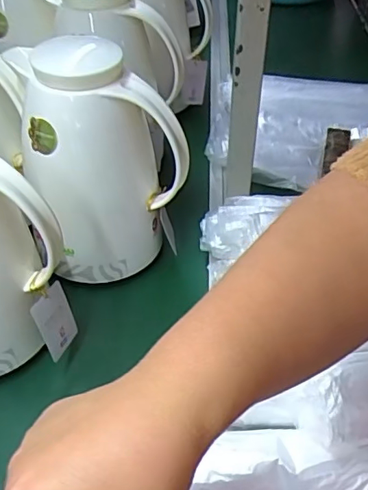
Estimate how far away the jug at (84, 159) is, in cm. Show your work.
Opposite edges: (65, 35), (131, 277)
True span: about 28.3 cm
Span in pixels = sqrt((131 - 65)^2 + (277 - 35)^2) = 251 px
Focal length: about 510 px
Distance from the camera = focal length * true span / span in pixels = 510 * 28.3 / 251 = 57.5 cm
